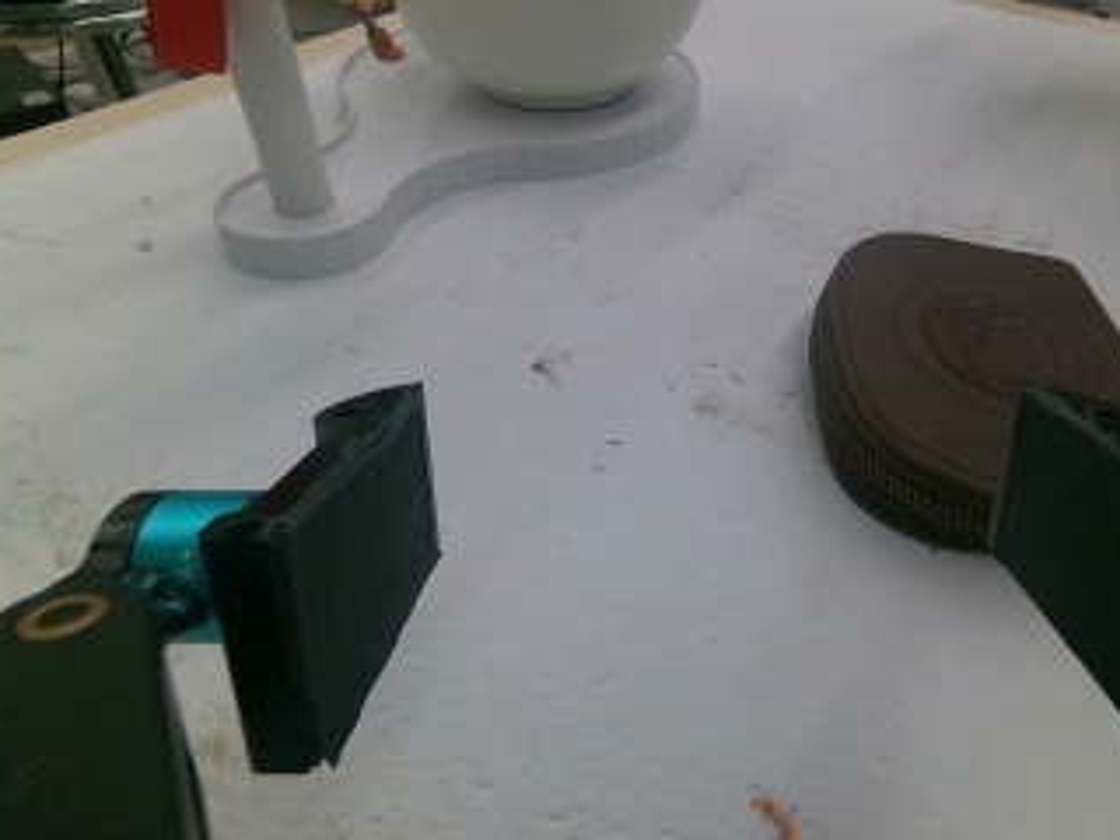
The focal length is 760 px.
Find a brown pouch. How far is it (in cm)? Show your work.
Position in the image: (953, 323)
Opposite edges: (819, 431), (1113, 327)
Size in the image = sqrt((1113 - 819)**2 + (431 - 327)**2) = 312 px
True size ~ 8.9 cm
Distance from the camera = focal length * true size / size in the image = 760 * 8.9 / 312 = 21.7 cm
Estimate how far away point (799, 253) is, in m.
0.284
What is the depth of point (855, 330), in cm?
20.6
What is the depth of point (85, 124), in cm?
33.2
